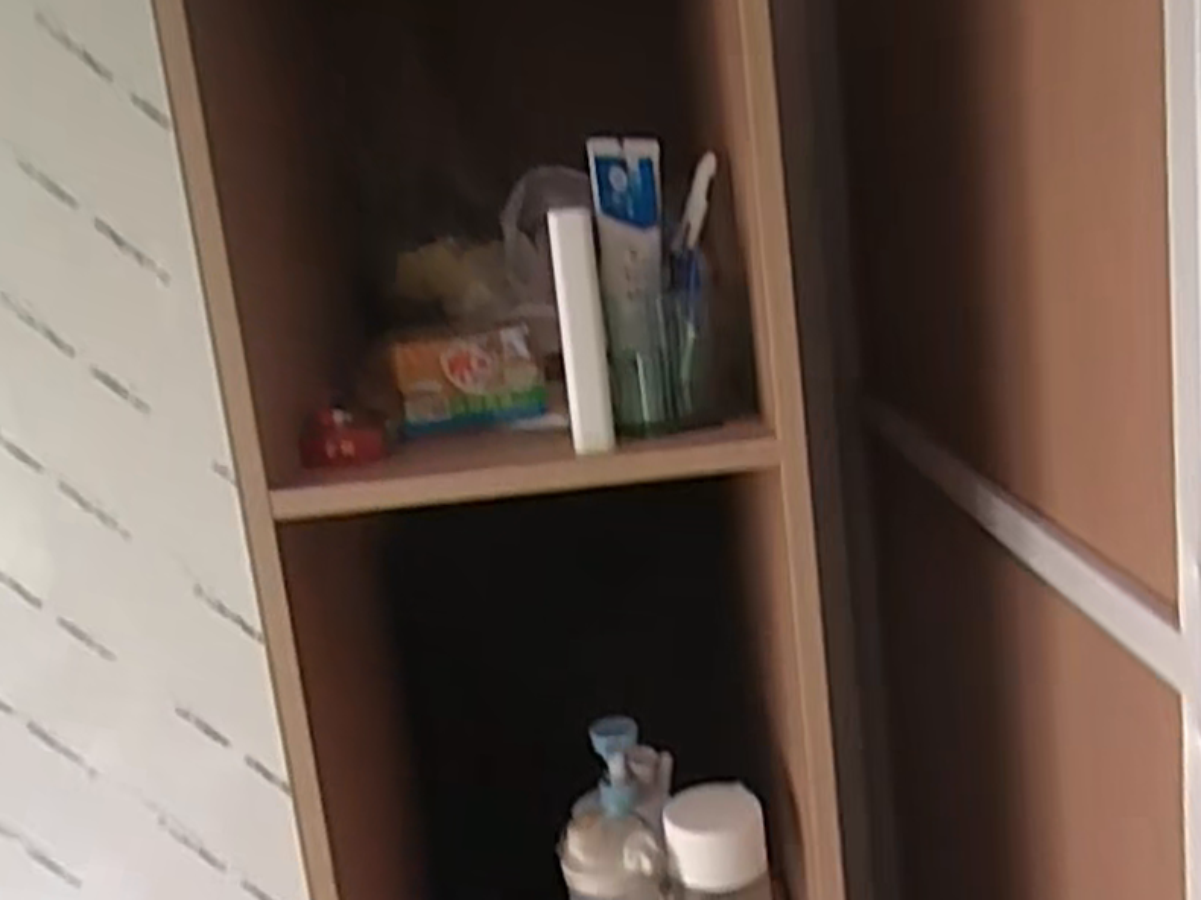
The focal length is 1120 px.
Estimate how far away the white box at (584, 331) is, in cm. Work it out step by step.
Opposite edges: (567, 208), (596, 453)
True size ≈ 15.6 cm
Size in the image = √((596 - 567)² + (453 - 208)²) = 247 px
Depth = focal length · true size / size in the image = 1120 · 15.6 / 247 = 70.7 cm
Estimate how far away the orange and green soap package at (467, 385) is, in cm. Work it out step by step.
Opposite edges: (395, 387), (541, 368)
True size ≈ 11.2 cm
Size in the image = √((541 - 395)² + (387 - 368)²) = 147 px
Depth = focal length · true size / size in the image = 1120 · 11.2 / 147 = 85.3 cm
